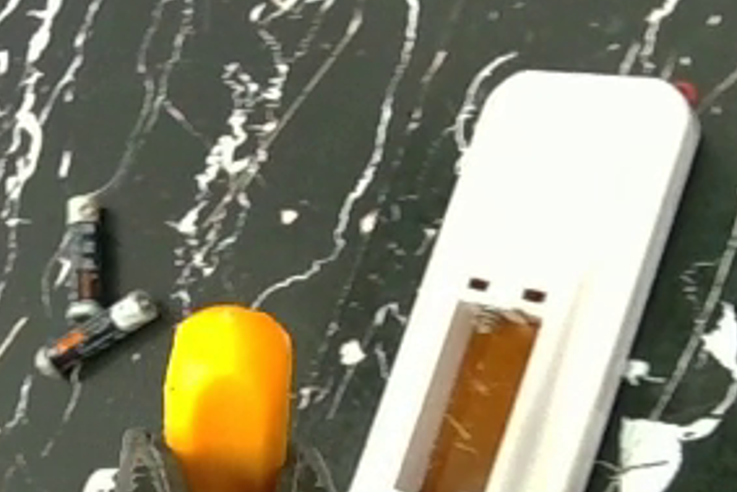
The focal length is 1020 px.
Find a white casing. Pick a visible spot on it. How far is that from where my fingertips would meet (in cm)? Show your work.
Where the fingertips would meet: pixel (253, 477), depth ≈ 14.9 cm
White casing: pixel (576, 162), depth ≈ 22.7 cm
Forward = object depth - fingertip depth = 22.7 - 14.9 = 7.8 cm
Right of the fingertips ≈ 7.1 cm
Down from the fingertips ≈ -6.0 cm
Distance = √(forward² + right² + down²) = √(7.8² + 7.1² + (-6.0)²) = 12.1 cm
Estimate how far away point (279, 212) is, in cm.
29.4
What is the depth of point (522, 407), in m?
0.215
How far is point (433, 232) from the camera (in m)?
0.263
